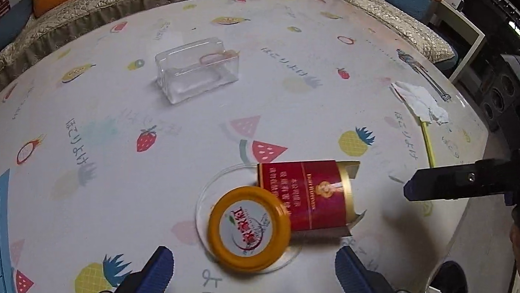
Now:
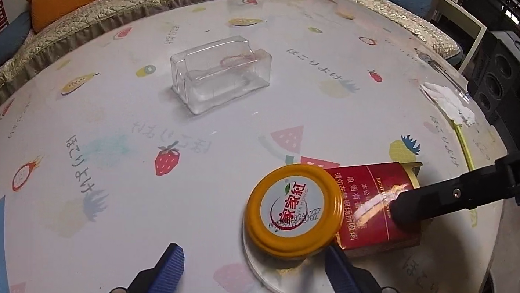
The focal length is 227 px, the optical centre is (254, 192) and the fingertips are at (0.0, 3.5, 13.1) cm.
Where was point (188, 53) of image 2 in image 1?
[169, 53]
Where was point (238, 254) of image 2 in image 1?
[192, 215]
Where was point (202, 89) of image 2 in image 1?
[179, 83]
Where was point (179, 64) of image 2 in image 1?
[162, 62]
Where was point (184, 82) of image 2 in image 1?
[164, 77]
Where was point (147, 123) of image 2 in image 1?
[133, 110]
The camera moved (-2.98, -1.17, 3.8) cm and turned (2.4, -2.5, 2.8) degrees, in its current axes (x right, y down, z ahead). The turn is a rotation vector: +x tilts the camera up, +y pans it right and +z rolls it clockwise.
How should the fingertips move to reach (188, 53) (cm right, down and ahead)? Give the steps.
Match in image 1: (169, 53)
Lens distortion: too large to triangulate
Depth: about 17.6 cm
Right of the camera: about -6.1 cm
Down from the camera: about -12.8 cm
From the fingertips = (right, down, depth) - fingertips = (-6.1, -12.8, 17.6) - (0.0, 3.5, 13.1) = (-6.1, -16.3, 4.5) cm
Between the fingers? no
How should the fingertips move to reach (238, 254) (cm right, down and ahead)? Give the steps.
Match in image 1: (192, 215)
Lens distortion: small
Corrected for the turn = (192, 215) rotated by (-2.4, 2.5, -2.8) degrees = (204, 227)
Disparity in x = 204 - 238 = -34 px
Pixels from centre = 204 - 254 = -50 px
Depth = (focal length * move right - pixels from centre * move ahead) / disparity = (227 * (-2.98) - (-50) * 3.8) / (-34) = (-676.46 - (-190)) / (-34) = -486.46 / (-34) = 14.3 cm
Right of the camera = (x - centre x) * depth / focal length = (238 - 254) * 14.3 / 227 = -1.0 cm
Down from the camera = (y - centre y) * depth / focal length = (254 - 192) * 14.3 / 227 = 3.9 cm
From the fingertips = (right, down, depth) - fingertips = (-1.0, 3.9, 14.3) - (0.0, 3.5, 13.1) = (-1.0, 0.4, 1.2) cm
Between the fingers? maybe
